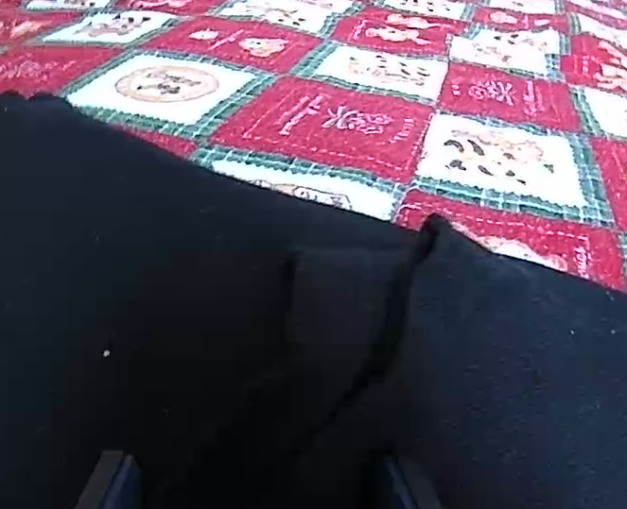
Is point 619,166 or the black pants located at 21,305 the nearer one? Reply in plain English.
Point 619,166 and the black pants located at 21,305 differ in depth, and the closer of them is the black pants located at 21,305.
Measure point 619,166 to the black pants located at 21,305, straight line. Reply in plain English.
Point 619,166 and the black pants located at 21,305 are 25.9 cm apart.
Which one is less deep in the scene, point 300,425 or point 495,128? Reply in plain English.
Between point 300,425 and point 495,128, the one more in the foreground is point 300,425.
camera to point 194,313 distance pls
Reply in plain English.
From the viewpoint of this photo, point 194,313 is 14.5 cm away.
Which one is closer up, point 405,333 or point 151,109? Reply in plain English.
Of point 405,333 and point 151,109, the lower depth value goes to point 405,333.
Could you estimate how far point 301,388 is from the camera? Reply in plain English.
Point 301,388 lies at roughly 12.9 cm from the camera.
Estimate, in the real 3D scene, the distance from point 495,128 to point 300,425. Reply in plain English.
Measured in 3D, the distance from point 495,128 to point 300,425 is 20.8 cm.
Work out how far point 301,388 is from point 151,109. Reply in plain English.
The actual distance between point 301,388 and point 151,109 is close to 18.0 cm.
